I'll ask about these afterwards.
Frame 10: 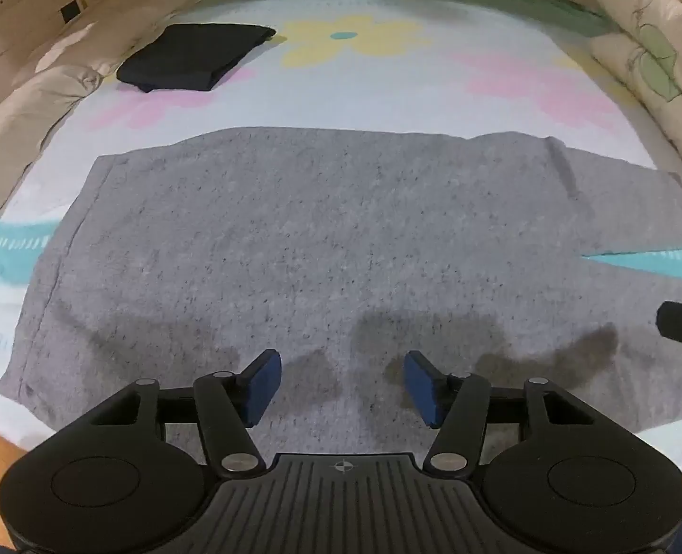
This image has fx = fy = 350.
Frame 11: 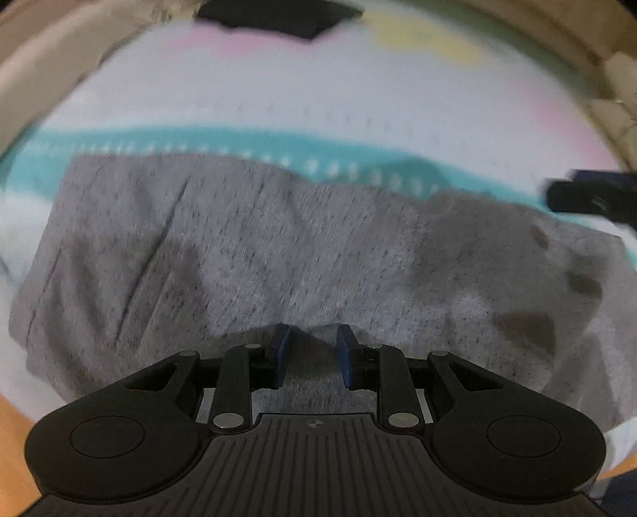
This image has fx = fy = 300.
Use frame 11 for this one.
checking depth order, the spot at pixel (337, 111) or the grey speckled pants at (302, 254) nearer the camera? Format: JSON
{"result": "grey speckled pants at (302, 254)"}

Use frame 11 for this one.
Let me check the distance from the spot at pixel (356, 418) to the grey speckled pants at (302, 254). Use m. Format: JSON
{"result_m": 0.123}

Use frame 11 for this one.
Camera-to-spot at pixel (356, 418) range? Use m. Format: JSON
{"result_m": 0.064}

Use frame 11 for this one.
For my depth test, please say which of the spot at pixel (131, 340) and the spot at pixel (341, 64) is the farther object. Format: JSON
{"result": "spot at pixel (341, 64)"}

